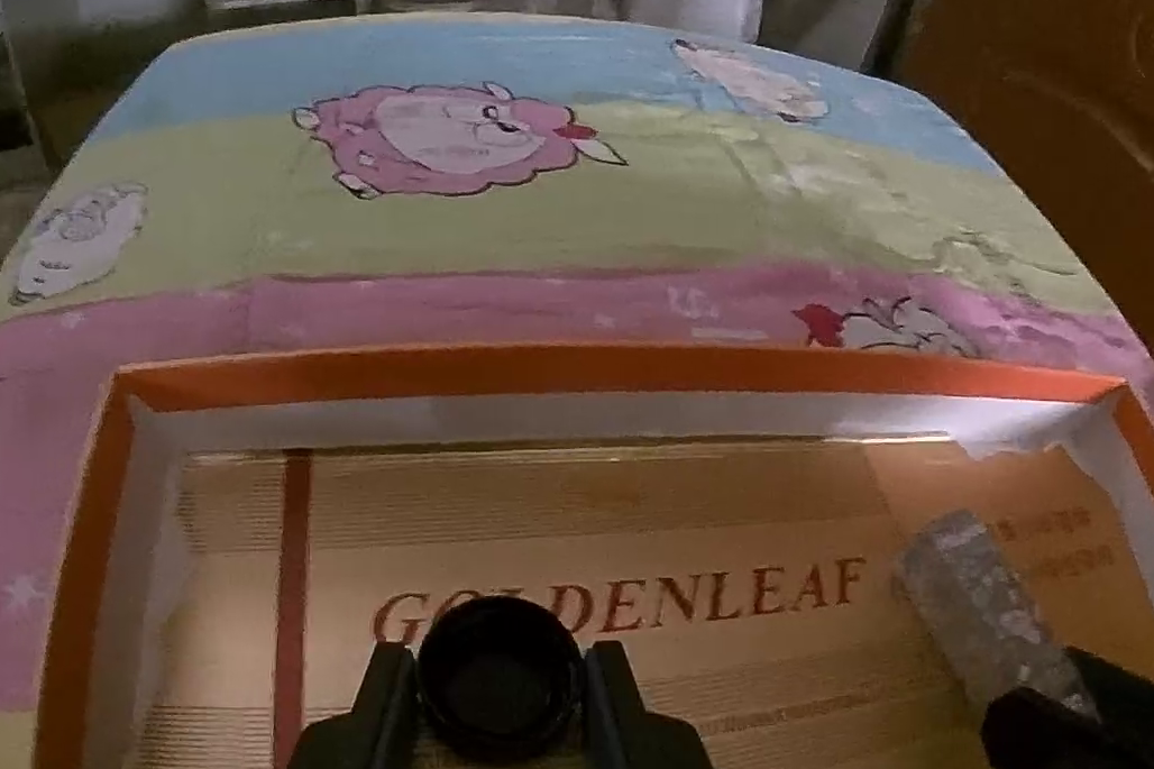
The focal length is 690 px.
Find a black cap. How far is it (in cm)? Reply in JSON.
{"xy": [496, 665], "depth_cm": 12.8}
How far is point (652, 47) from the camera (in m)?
0.338
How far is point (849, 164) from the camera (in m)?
0.283
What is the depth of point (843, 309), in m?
0.210
